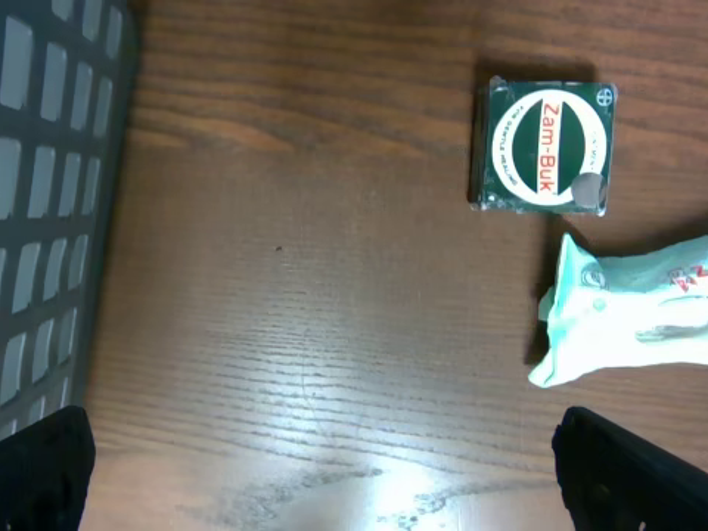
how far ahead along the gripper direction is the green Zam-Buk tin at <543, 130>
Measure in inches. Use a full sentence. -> Along the tool axis, the green Zam-Buk tin at <543, 130> sits beyond the tool tip by 6.6 inches.
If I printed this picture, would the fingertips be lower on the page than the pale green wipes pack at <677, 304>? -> Yes.
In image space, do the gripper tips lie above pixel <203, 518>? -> Yes.
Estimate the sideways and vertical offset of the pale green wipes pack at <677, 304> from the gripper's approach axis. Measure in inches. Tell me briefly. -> The gripper should go 6.7 inches right and 1.7 inches down.
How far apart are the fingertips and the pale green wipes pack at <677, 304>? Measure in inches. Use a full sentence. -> The pale green wipes pack at <677, 304> lies roughly 8.5 inches from the fingertips.
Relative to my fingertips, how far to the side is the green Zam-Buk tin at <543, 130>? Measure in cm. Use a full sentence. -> The left/right gap between the gripper fingers and the green Zam-Buk tin at <543, 130> measures 10.9 centimeters right.
